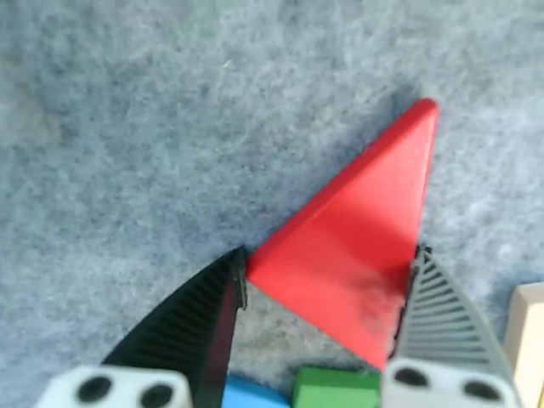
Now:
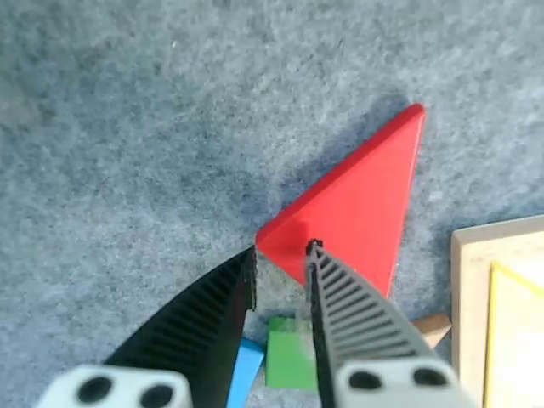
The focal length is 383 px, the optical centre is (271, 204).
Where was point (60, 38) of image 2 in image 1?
[92, 48]
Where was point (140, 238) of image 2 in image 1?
[163, 276]
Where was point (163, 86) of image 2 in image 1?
[209, 110]
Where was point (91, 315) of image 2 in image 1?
[97, 356]
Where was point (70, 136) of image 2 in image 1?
[93, 160]
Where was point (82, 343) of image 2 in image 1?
hidden
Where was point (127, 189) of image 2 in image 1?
[153, 223]
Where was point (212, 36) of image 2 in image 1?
[273, 58]
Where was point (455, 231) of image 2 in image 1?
[519, 286]
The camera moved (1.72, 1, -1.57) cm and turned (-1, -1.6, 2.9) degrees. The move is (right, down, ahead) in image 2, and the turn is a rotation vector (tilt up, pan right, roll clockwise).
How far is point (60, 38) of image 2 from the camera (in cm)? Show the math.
Match in image 1: (92, 48)
Lens distortion: small
Without the rotation = (92, 48) rotated by (1, 1.6, -2.9) degrees = (96, 51)
Disparity in x = 96 − 60 = 36 px
Pixels from centre = 96 − 271 = -175 px
Depth = (focal length × move right − pixels from centre × move ahead) / disparity = (383 × 1.72 − (-175) × (-1.57)) / 36 = (658.76 − 274.75) / 36 = 384.01 / 36 = 10.7 cm
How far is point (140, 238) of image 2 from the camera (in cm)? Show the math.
Match in image 1: (163, 276)
Lens distortion: small
Without the rotation = (163, 276) rotated by (1, 1.6, -2.9) degrees = (178, 274)
Disparity in x = 178 − 140 = 38 px
Pixels from centre = 178 − 271 = -93 px
Depth = (focal length × move right − pixels from centre × move ahead) / disparity = (383 × 1.72 − (-93) × (-1.57)) / 38 = (658.76 − 146.01) / 38 = 512.75 / 38 = 13.5 cm
